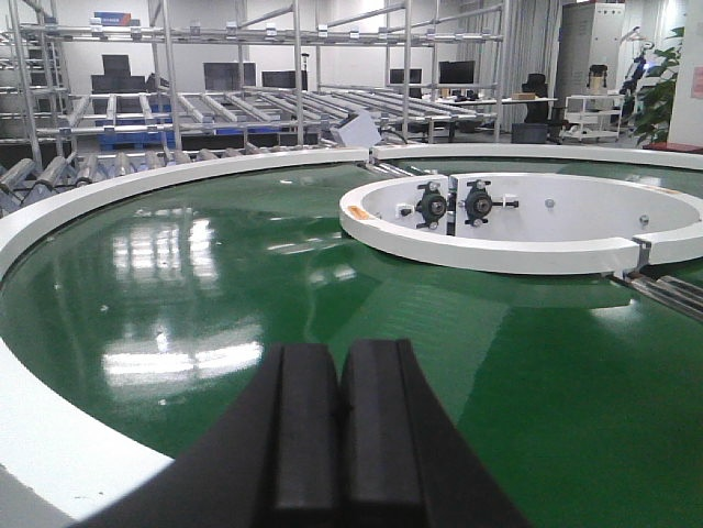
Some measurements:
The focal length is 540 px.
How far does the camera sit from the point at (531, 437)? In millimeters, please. 393 millimeters
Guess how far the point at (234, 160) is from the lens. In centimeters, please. 145.6 centimeters
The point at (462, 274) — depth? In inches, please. 27.9 inches
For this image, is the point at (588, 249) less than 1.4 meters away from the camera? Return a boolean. True
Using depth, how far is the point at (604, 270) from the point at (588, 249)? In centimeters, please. 3.5 centimeters
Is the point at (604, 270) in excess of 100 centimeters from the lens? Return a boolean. False
